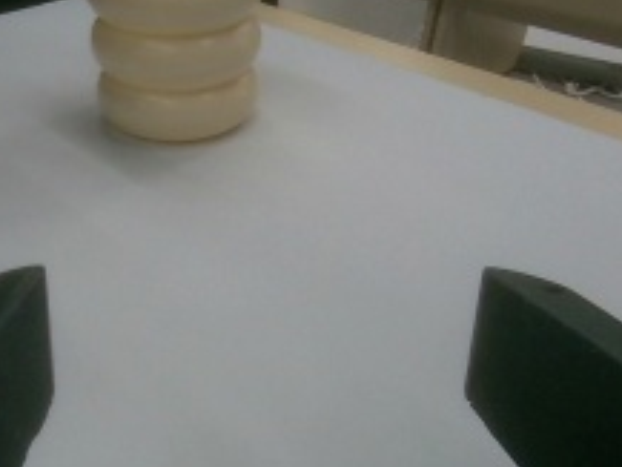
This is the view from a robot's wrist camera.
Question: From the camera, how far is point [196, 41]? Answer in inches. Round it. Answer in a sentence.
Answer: That's 13 inches.

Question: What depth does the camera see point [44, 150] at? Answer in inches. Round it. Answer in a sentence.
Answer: I'd say 14 inches.

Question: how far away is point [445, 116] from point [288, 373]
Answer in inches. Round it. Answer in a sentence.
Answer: My estimate is 10 inches.

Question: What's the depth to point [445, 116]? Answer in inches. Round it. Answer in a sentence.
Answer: That's 17 inches.

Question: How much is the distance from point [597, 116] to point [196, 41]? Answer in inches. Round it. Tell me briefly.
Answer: ~13 inches

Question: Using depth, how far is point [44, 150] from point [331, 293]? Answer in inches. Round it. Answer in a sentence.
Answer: The distance is about 8 inches.

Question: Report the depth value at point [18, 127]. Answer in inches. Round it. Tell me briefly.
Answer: Around 15 inches.

